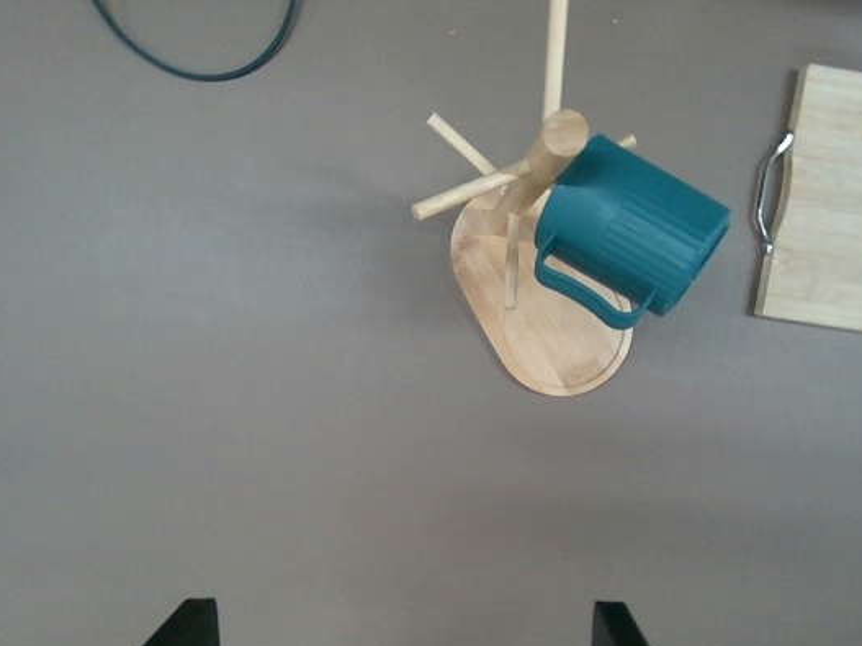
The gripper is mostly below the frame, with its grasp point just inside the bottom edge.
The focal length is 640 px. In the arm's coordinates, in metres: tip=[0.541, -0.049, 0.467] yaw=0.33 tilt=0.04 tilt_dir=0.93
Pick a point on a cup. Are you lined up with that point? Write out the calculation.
Cup: pixel (620, 219)
Where the gripper would land: (420, 430)
Gap right in the image ≈ 0.124 m
Gap up in the image ≈ 0.153 m
Image right, in the arm's axes = (cos(yaw), sin(yaw)) = (cos(0.33), sin(0.33)) = (0.946, 0.324)
Image up, in the arm's axes = (-sin(yaw), cos(yaw)) = (-0.324, 0.946)
Move = gap right · image right + gap up · image up = 0.124 · (0.946, 0.324) + 0.153 · (-0.324, 0.946) = (0.068, 0.185) m
New position = tip + move = (0.541, -0.049) + (0.068, 0.185) = (0.609, 0.136) m
Length of the move = √(0.068² + 0.185²) = 0.197 m
Lined up (within 0.02 m)? 0.197 ≥ 0.02, so no
